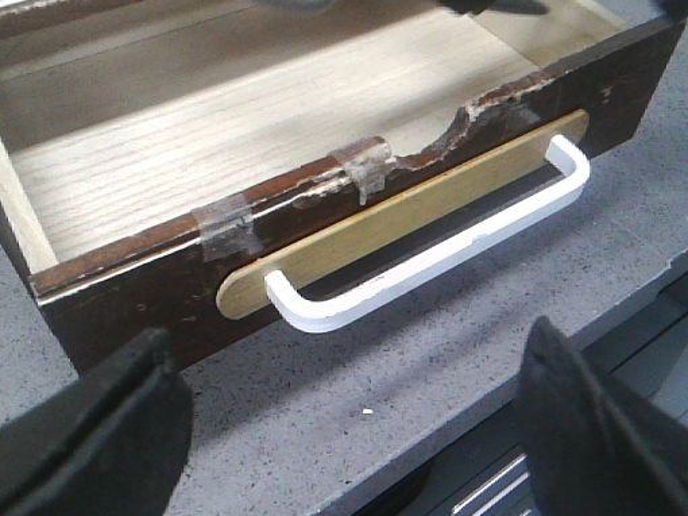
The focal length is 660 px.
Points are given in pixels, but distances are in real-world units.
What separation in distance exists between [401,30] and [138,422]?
1.245ft

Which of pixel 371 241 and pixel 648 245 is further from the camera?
pixel 648 245

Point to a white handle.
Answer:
(443, 250)

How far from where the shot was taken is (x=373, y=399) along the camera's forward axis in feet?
1.288

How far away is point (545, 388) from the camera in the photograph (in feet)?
0.335

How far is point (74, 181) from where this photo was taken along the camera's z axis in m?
0.340

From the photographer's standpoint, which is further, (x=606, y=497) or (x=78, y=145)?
(x=78, y=145)

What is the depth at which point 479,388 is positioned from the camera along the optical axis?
39.6cm

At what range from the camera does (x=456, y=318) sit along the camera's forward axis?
429mm

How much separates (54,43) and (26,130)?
2.47 inches

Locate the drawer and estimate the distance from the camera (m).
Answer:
[262, 135], 0.361 m

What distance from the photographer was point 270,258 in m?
0.257

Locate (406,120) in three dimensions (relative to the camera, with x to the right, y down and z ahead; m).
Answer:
(0.035, -0.077, 0.367)

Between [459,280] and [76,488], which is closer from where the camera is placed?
[76,488]

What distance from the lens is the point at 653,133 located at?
0.542 meters

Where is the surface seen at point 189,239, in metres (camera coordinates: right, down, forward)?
(-0.054, -0.006, 0.231)

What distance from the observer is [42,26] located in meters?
0.298

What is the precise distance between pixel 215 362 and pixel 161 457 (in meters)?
0.315

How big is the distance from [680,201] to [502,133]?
26.5cm
